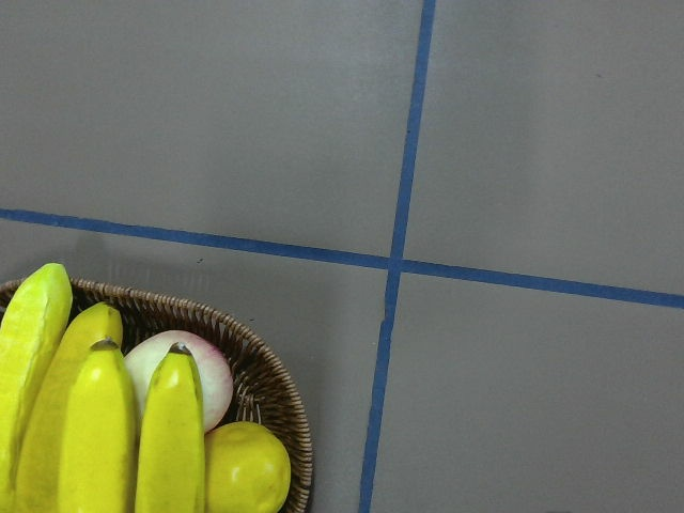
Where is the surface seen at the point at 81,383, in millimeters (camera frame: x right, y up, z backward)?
(-156, -76, -294)

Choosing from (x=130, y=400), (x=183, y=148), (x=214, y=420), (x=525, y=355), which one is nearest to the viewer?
(x=130, y=400)

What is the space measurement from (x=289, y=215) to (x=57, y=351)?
19.3cm

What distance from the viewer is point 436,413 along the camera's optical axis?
39.0 centimetres

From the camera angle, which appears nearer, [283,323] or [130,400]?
[130,400]

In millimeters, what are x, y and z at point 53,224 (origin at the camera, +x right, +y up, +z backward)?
(-246, 25, -419)

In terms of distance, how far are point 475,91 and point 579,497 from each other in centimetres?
32.9

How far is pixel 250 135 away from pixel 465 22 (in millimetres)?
198

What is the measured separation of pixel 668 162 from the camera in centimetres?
38.6

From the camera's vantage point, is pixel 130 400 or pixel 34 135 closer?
pixel 130 400

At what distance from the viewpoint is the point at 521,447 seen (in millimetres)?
384

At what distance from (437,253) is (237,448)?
0.21 meters

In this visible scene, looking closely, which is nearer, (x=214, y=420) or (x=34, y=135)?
(x=214, y=420)

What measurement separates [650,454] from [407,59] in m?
0.36

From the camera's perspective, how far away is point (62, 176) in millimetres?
421

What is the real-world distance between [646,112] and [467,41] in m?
0.15

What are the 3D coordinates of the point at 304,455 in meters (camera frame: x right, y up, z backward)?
(-0.028, -0.143, -0.352)

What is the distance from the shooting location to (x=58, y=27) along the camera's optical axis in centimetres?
42.8

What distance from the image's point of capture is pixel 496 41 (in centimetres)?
40.0

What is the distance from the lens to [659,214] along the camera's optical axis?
385 mm

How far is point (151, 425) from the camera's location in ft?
0.96

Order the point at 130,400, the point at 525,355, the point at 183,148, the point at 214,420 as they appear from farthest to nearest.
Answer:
the point at 183,148, the point at 525,355, the point at 214,420, the point at 130,400

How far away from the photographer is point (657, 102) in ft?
1.28
